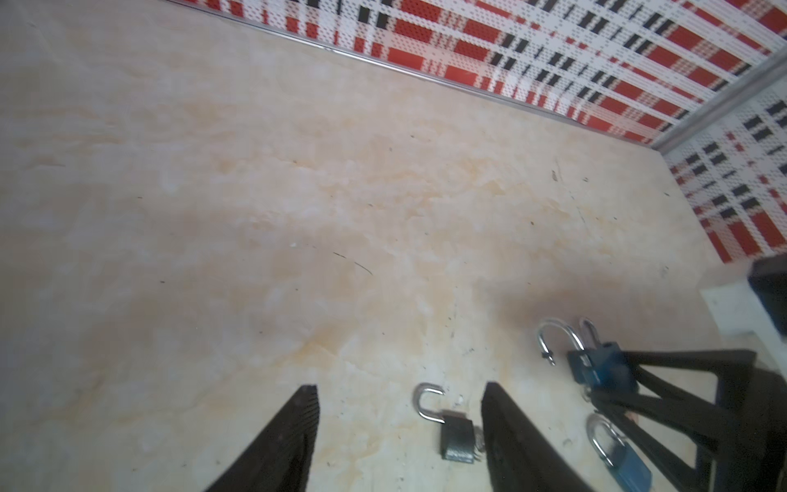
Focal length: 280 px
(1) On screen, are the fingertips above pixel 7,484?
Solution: Yes
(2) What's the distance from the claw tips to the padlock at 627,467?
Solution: Approximately 13.6 inches
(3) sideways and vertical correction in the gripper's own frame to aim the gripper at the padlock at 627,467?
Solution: 9.3 inches to the right, 9.2 inches down
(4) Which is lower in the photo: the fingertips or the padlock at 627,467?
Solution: The padlock at 627,467
